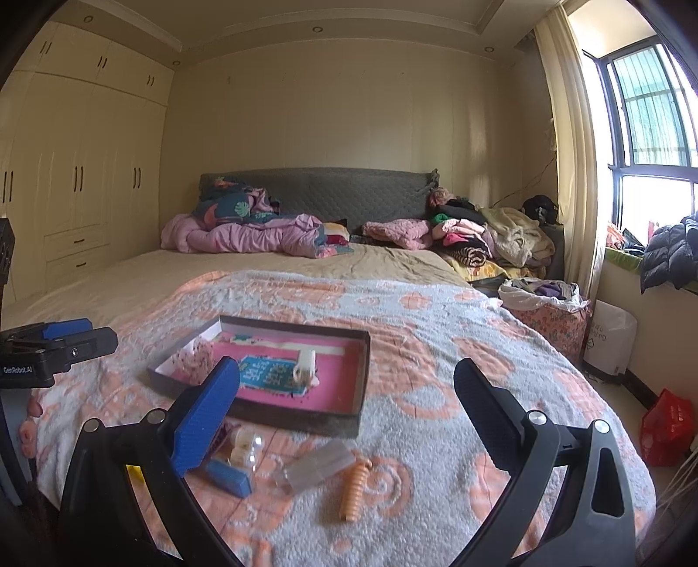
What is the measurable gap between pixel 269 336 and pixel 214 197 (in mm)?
1546

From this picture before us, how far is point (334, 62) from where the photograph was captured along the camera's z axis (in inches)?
76.30

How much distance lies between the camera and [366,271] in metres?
1.09

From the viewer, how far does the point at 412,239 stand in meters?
1.70

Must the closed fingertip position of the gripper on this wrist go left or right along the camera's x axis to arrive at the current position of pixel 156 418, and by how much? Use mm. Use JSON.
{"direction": "left", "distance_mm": 61}

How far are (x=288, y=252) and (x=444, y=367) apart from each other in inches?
46.26

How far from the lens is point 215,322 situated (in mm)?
482

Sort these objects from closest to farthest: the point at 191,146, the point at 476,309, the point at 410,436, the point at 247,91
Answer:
the point at 410,436
the point at 476,309
the point at 247,91
the point at 191,146

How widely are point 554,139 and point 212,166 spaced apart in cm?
308.6

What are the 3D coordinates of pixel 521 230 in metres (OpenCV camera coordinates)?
(1.157, -0.373, 1.474)

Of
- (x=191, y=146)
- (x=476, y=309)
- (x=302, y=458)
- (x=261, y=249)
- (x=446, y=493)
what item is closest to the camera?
(x=446, y=493)

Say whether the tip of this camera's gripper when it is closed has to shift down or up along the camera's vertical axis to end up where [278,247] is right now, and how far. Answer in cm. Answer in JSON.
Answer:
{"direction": "up", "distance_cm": 25.9}

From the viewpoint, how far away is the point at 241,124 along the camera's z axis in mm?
2159

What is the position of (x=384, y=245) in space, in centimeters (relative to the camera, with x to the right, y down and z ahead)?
(26.8, -28.5, 185.9)

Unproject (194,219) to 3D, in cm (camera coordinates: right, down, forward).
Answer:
(-99.6, -44.1, 151.6)

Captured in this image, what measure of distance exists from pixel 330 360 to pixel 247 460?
240mm

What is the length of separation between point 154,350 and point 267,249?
111.9 centimetres

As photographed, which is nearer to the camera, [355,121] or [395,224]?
[395,224]

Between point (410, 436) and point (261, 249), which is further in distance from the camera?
point (261, 249)

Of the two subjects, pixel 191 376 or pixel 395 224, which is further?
pixel 395 224

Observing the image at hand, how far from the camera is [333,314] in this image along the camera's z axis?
0.64 meters

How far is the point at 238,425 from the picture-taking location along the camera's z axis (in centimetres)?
26.9

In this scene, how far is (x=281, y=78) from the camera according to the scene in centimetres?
200.9

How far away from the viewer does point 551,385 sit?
1.067ft

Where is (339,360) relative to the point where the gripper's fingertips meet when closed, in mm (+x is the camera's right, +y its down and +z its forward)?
(-13, 87, 308)

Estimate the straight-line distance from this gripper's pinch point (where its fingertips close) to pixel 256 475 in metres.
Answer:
0.20

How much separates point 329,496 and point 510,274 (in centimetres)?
170.6
